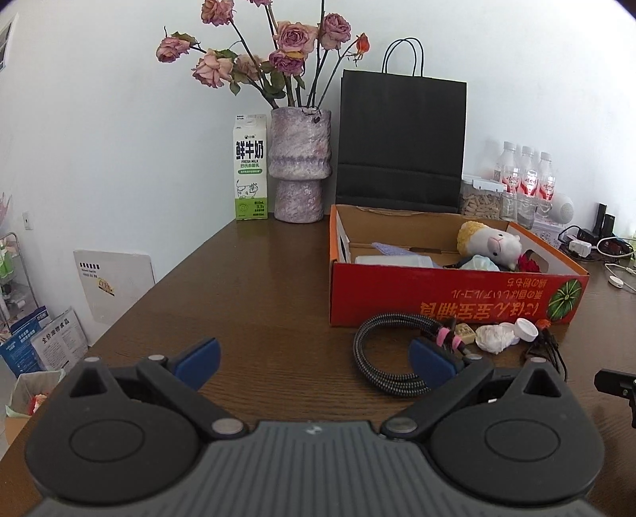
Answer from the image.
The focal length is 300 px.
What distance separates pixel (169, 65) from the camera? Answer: 592 millimetres.
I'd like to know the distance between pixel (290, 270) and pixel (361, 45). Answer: 378 millimetres.
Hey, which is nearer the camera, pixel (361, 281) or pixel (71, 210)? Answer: Pixel (361, 281).
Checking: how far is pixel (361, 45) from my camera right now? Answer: 377 millimetres.
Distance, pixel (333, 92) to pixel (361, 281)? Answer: 516 millimetres.
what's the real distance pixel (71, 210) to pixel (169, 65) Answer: 644 millimetres.
